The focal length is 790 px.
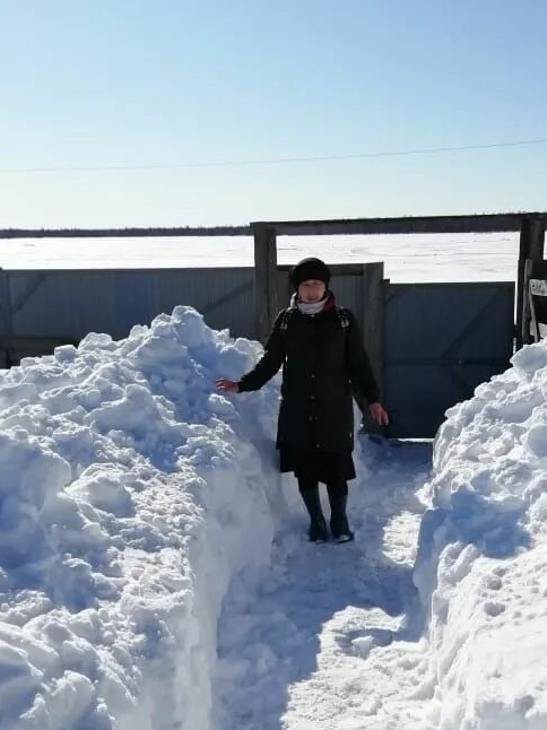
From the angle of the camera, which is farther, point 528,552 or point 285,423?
point 285,423

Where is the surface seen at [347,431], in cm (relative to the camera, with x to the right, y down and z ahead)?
(48, 43, 506)

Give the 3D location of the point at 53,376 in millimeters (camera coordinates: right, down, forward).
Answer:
(-1400, 80, 5150)

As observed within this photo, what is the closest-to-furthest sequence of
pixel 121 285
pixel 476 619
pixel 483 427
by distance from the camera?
pixel 476 619, pixel 483 427, pixel 121 285

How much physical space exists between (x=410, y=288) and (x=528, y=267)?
1269 mm

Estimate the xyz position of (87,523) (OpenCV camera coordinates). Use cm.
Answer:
(-75, 64, 322)

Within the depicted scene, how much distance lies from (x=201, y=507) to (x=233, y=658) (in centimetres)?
79

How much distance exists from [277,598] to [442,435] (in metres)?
2.22

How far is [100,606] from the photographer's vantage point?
2.79 metres

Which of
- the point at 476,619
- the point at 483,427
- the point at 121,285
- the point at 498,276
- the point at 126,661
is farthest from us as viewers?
the point at 498,276

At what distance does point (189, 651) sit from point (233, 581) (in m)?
1.28

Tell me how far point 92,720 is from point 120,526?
4.30ft

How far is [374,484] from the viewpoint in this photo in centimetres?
666

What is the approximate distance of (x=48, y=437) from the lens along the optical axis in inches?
158

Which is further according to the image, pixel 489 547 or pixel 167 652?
pixel 489 547

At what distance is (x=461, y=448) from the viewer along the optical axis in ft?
16.3

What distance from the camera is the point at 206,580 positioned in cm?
377

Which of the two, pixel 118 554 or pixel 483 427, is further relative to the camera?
pixel 483 427

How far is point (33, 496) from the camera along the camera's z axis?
121 inches

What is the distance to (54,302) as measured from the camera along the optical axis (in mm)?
9964

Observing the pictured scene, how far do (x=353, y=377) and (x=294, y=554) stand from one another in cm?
119

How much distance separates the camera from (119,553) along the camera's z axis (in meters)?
3.26

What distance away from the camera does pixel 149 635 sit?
9.10ft
